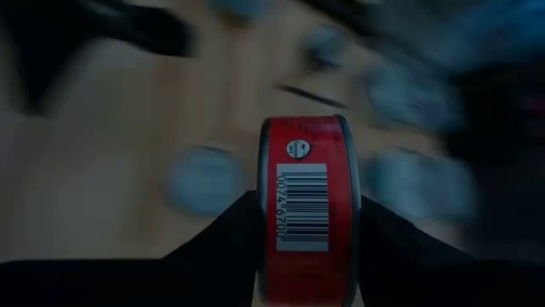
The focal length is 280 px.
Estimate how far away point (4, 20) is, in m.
0.154
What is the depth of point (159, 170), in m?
0.339
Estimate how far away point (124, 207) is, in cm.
31.0
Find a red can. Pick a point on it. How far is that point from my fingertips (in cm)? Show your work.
Where the fingertips would meet: pixel (301, 201), depth ~ 10.9 cm
Red can: pixel (308, 209), depth ~ 8.5 cm
Ahead = object depth - fingertip depth = 8.5 - 10.9 = -2.4 cm
Right of the fingertips ~ 0.0 cm
Down from the fingertips ~ -0.2 cm
Straight-line distance = sqrt(ahead**2 + right**2 + down**2) = sqrt((-2.4)**2 + 0.0**2 + (-0.2)**2) = 2.4 cm
